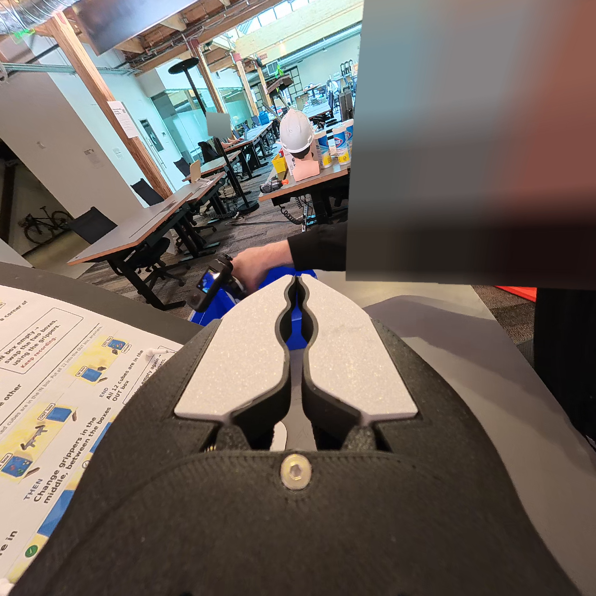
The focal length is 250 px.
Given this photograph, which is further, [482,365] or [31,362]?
[482,365]

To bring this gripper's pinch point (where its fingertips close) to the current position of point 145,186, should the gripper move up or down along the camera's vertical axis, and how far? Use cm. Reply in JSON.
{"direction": "up", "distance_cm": 152.7}

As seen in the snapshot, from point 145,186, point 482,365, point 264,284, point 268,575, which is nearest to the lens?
point 268,575

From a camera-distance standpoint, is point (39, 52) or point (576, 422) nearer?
point (576, 422)

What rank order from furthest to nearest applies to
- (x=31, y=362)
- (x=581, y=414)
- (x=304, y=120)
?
(x=304, y=120) > (x=581, y=414) > (x=31, y=362)

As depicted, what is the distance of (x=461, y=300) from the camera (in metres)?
0.51

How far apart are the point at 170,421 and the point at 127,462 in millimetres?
11

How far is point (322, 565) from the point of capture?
38 mm

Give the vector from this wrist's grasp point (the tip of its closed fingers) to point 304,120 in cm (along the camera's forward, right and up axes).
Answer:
(132.7, 3.6, 103.4)

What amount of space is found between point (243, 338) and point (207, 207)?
5338 millimetres

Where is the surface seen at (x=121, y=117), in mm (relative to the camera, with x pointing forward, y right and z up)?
(3506, -2470, 2531)

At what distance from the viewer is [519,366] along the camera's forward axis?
38.6 cm

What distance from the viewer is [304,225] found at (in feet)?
9.54

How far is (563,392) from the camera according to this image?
0.33m

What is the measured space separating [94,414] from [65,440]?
28 mm

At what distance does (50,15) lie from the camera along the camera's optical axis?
267.9cm

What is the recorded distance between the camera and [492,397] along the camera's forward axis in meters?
0.37

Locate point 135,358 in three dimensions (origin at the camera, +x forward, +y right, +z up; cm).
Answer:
(31.4, -20.4, -7.6)

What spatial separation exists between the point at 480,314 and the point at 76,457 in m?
0.61

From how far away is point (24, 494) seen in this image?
0.20 m

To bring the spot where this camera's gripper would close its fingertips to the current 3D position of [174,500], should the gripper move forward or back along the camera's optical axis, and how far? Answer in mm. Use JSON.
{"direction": "back", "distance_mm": 98}

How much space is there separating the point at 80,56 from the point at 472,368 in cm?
506.2

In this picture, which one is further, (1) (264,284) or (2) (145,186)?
(2) (145,186)

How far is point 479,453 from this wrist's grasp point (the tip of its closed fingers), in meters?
0.11

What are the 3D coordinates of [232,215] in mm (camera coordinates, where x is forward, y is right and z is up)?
(4020, -1055, 1320)

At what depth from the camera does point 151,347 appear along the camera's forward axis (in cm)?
33.2

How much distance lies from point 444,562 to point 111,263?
10.499 ft
